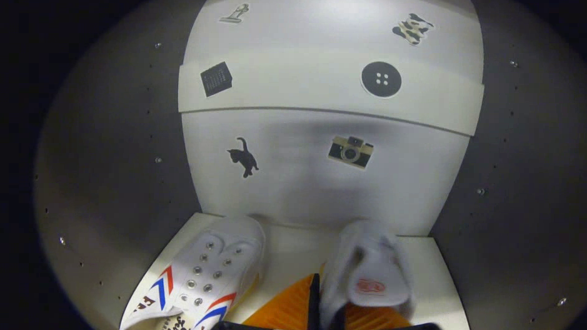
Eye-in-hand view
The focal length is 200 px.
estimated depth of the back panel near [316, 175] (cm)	23.0
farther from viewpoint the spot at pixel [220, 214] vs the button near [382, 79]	spot at pixel [220, 214]
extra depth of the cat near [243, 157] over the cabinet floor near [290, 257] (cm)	3.4
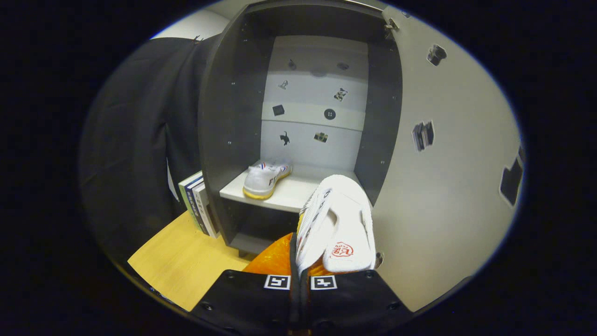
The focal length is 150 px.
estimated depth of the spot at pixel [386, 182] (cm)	26.1
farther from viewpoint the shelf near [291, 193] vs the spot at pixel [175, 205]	spot at pixel [175, 205]
